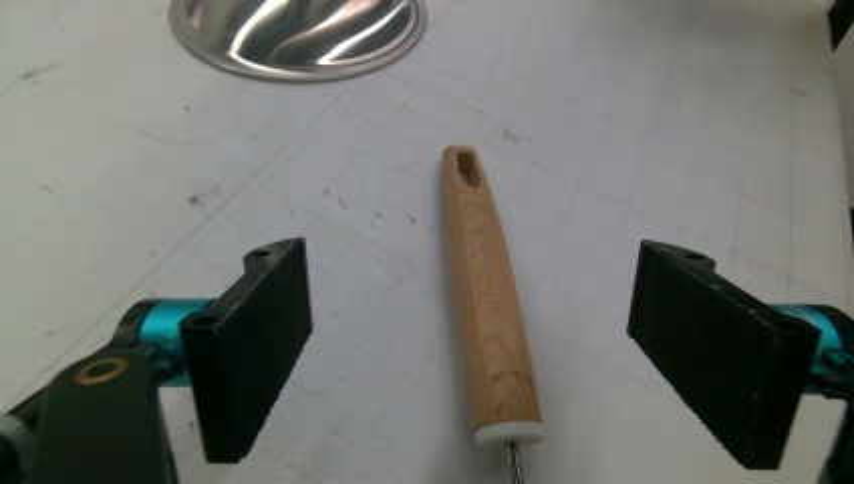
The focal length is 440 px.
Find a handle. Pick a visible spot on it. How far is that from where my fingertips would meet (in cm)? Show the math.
Where the fingertips would meet: at (464, 271), depth ≈ 11.4 cm
Handle: at (496, 355), depth ≈ 13.3 cm
Ahead = object depth - fingertip depth = 13.3 - 11.4 = 1.9 cm
Right of the fingertips ≈ 1.1 cm
Down from the fingertips ≈ 2.7 cm
Total distance = √(ahead² + right² + down²) = √(1.9² + 1.1² + 2.7²) = 3.5 cm
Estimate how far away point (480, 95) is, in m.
0.237
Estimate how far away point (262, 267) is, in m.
0.083
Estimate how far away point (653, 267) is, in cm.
9.5
